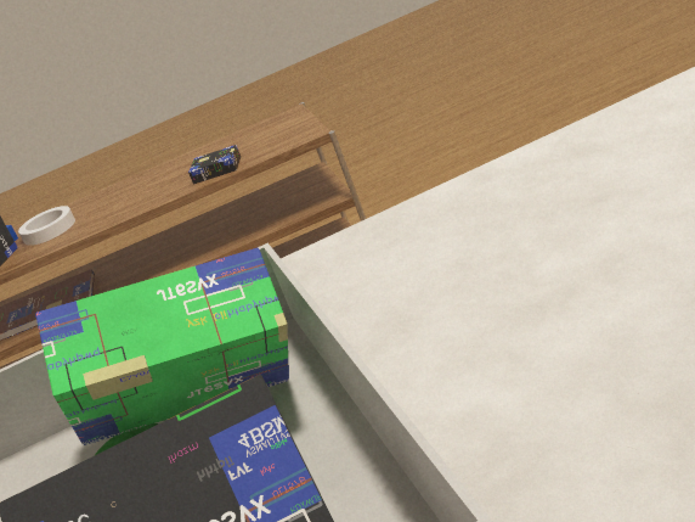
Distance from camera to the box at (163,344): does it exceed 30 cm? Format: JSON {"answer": true}
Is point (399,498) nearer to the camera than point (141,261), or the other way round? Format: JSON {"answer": "point (399,498)"}
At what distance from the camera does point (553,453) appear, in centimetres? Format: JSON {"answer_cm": 56.5}
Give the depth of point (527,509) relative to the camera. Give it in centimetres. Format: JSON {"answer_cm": 53.2}
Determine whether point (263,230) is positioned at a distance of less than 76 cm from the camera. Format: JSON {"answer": false}
